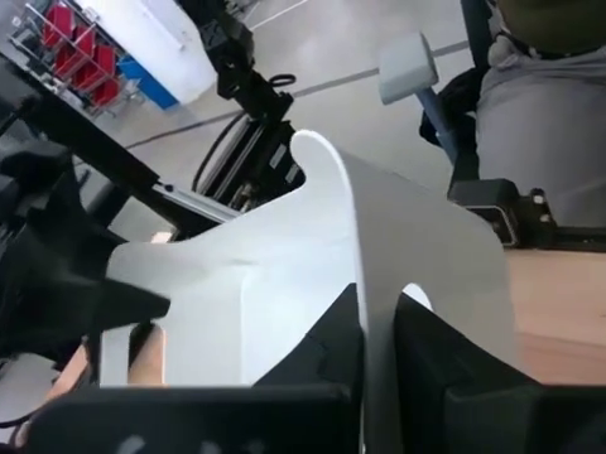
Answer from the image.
Q1. Please determine how far apart the seated person at (597,115) and point (394,134) are.
(a) 139.0 cm
(b) 63.9 cm
(c) 43.3 cm
(d) 94.2 cm
A1. a

Q2. Please determine how far apart point (196,368) and point (557,91) are.
(a) 44.2 cm
(b) 86.6 cm
A2. a

Q3. Please determine how far apart point (191,81) and point (15,29) are.
(a) 162.4 cm
(b) 113.1 cm
A3. a

Q4. Please determine how far apart point (220,255) and point (500,273) are.
(a) 7.6 cm
(b) 15.2 cm
(c) 3.8 cm
A4. b

Q5. Can you tell how far point (15,29) is from the camera?
(a) 3139.3 cm
(b) 394.0 cm
(c) 786.9 cm
(d) 1571.7 cm
A5. b

Q6. Could you estimate how far the seated person at (597,115) is from the camera?
(a) 63.4 cm
(b) 40.1 cm
A6. b

